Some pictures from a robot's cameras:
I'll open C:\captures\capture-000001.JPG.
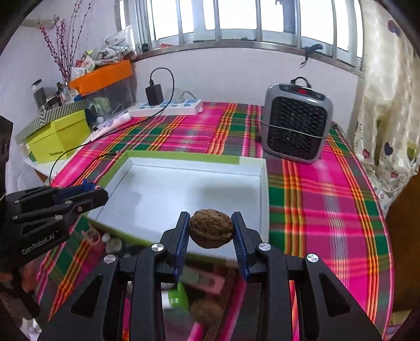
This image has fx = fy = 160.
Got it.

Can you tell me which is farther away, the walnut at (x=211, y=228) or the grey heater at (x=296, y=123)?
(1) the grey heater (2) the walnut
1
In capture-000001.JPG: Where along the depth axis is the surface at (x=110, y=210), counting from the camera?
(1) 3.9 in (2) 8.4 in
2
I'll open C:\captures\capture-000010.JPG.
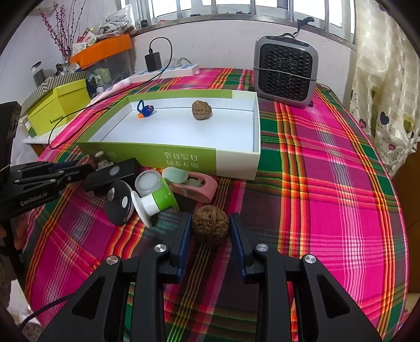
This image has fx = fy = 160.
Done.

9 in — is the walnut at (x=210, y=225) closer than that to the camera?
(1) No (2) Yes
2
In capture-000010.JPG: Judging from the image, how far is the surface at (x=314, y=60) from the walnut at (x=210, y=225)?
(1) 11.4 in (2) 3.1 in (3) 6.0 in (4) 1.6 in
1
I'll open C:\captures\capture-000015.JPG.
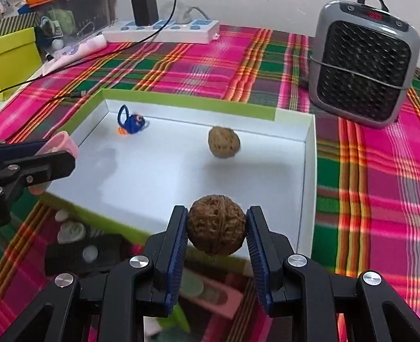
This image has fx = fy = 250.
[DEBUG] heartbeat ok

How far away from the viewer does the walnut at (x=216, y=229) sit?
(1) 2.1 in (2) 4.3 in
2
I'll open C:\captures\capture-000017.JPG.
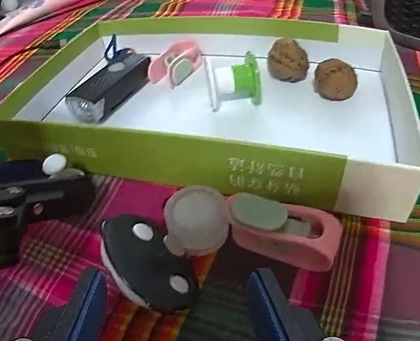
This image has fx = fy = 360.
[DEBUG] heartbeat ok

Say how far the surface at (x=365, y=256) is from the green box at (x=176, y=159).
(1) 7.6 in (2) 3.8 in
2
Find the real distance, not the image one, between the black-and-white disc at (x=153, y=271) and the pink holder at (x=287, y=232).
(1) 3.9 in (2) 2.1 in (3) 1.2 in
2
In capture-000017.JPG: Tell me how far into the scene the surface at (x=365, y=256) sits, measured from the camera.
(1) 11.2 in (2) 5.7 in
2
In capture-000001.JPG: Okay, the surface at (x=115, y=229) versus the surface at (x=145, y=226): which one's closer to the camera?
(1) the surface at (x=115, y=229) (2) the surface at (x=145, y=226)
1
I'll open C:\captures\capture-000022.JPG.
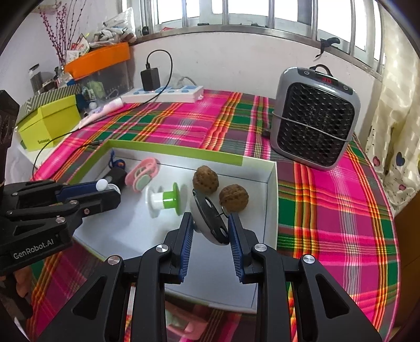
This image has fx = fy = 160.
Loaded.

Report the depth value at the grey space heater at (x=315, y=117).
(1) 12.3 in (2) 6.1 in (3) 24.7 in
2
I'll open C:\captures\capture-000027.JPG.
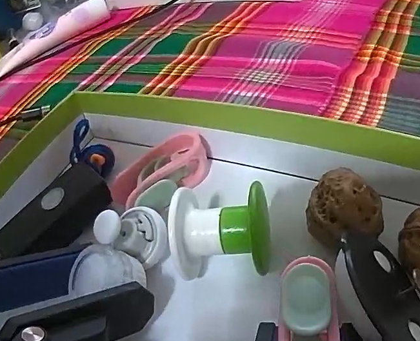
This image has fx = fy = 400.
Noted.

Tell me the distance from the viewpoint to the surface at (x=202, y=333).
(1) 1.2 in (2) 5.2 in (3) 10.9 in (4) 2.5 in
2
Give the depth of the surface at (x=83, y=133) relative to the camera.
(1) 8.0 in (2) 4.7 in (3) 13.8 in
1
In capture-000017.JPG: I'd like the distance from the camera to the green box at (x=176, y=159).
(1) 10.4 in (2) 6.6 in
2
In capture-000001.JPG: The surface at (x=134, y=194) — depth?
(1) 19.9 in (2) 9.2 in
2
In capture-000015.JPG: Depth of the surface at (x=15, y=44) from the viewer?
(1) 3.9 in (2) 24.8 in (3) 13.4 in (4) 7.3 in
3
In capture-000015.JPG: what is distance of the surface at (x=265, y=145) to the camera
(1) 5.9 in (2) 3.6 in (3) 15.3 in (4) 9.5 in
4
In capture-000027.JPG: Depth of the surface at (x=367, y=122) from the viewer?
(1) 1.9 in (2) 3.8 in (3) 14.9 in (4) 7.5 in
4
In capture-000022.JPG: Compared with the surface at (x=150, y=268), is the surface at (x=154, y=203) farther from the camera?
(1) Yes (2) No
1
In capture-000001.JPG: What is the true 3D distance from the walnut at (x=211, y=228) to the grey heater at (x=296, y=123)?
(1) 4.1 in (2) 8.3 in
2
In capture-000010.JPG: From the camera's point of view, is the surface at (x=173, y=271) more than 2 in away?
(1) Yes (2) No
1
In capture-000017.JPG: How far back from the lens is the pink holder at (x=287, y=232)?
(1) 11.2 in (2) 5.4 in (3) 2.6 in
2
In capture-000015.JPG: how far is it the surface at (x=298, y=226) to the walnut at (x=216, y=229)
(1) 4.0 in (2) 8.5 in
1
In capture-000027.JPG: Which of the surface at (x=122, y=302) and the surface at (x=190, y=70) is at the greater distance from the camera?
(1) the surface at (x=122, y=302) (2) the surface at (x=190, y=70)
2
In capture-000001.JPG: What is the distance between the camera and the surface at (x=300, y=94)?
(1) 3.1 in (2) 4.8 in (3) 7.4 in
3
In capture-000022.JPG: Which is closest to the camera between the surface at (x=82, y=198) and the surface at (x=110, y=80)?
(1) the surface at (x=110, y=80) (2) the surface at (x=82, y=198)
2
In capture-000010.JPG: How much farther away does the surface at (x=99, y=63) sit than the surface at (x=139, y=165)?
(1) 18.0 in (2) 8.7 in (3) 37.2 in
2
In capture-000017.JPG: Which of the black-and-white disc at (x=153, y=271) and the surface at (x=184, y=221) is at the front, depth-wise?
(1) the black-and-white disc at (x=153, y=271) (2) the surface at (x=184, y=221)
1
